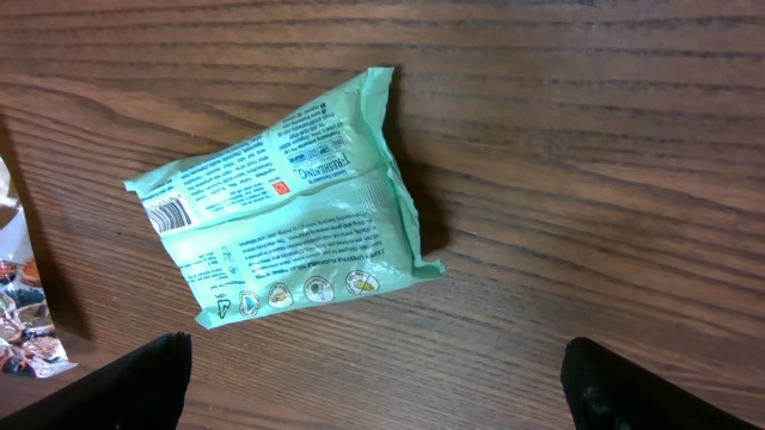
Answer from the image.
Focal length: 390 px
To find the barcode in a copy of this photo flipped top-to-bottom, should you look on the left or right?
left

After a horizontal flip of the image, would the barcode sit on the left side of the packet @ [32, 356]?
yes

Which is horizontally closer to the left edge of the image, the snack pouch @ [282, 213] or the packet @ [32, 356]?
the packet

